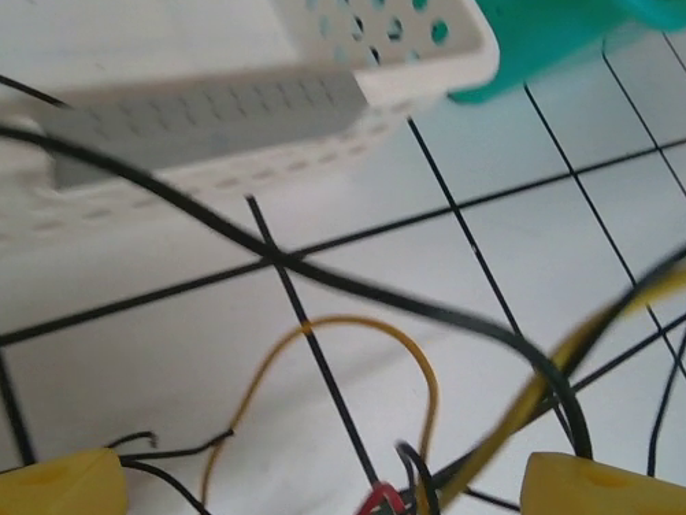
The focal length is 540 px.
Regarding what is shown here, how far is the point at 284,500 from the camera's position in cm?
17.5

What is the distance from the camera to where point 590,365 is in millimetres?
266

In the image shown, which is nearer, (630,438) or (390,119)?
(390,119)

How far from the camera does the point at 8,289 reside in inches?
6.34

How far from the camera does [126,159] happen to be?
112mm

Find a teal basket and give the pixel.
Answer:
[537, 18]

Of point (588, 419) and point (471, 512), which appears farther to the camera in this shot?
point (588, 419)

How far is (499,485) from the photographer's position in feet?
0.707

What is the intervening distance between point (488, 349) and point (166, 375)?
0.455 feet

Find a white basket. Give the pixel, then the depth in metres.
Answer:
(332,32), 0.233 metres

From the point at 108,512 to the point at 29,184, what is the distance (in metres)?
0.076

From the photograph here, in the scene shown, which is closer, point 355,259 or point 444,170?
point 355,259

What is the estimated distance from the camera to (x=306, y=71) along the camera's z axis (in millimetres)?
247

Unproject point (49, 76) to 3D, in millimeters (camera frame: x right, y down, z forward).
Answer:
(-106, -66, 192)

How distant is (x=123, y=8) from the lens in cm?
21.8

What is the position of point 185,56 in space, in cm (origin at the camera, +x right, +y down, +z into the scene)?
(-6.5, -8.2, 22.3)

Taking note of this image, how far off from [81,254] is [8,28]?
0.295 feet

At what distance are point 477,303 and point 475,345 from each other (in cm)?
2.1

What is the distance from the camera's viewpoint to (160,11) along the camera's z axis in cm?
22.6
